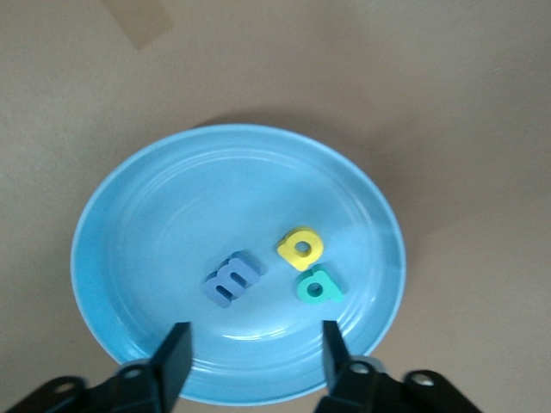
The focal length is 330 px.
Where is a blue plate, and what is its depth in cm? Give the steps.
Location: (211, 193)
Edge pixels: (71, 265), (405, 265)
Apparent size = 405 - 71 = 334 px
Physical size: about 19.2 cm
Distance = focal length * physical size / apparent size = 330 * 19.2 / 334 = 19.0 cm
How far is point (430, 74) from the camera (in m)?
0.181
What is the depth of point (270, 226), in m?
0.206
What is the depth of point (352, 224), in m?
0.206
